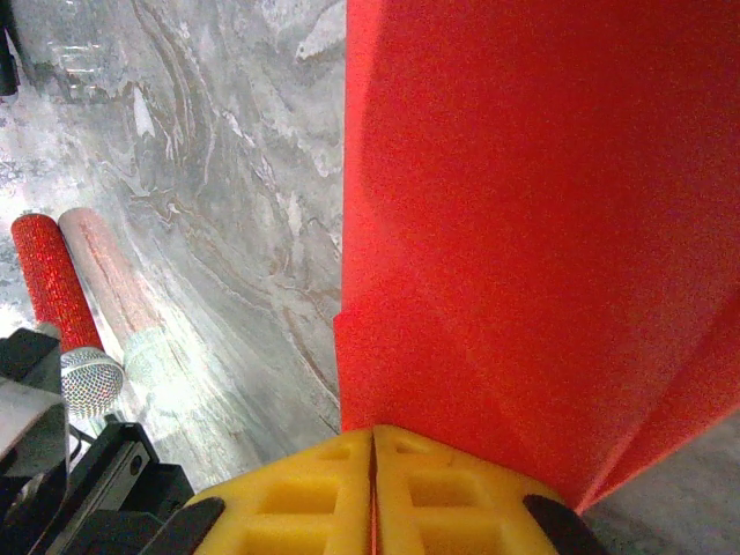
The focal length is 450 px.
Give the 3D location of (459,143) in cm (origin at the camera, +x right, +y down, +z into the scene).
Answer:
(1.2, -1.8, 6.0)

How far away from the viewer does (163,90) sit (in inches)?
5.68

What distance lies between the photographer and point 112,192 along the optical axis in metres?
0.235

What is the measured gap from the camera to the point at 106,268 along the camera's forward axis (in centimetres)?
30.9

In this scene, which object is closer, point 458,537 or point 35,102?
point 458,537

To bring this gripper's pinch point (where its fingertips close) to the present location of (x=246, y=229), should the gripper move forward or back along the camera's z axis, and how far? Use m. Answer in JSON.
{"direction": "forward", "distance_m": 0.030}

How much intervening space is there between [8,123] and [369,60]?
687 millimetres

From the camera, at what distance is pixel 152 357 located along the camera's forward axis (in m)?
0.264

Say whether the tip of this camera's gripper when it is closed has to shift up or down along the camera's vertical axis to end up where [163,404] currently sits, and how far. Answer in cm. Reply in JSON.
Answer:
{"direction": "down", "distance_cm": 4.2}

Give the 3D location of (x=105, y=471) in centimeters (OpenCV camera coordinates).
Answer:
(-8.2, 6.0, 13.8)

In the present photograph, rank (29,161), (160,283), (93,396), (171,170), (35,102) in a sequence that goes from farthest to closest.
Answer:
(29,161) > (35,102) > (93,396) > (160,283) > (171,170)

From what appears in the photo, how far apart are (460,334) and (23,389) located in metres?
0.076

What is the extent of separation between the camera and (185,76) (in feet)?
0.423

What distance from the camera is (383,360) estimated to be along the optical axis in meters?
0.085

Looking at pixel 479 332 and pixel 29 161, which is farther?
pixel 29 161

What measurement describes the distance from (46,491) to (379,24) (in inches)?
4.33

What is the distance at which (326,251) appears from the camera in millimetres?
96

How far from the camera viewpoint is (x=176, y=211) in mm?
164

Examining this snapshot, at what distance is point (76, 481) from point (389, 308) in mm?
115

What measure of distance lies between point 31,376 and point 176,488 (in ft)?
0.286

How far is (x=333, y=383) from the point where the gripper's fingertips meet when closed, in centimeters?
2.0

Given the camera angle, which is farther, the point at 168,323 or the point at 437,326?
the point at 168,323

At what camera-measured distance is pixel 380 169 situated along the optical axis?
0.073 m

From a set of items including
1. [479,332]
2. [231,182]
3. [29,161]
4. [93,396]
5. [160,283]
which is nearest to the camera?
[479,332]

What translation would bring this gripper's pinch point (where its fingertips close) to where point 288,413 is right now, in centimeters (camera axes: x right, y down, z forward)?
(-2.6, 0.5, 4.0)

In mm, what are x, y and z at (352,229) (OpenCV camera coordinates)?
(-4, -9, 84)
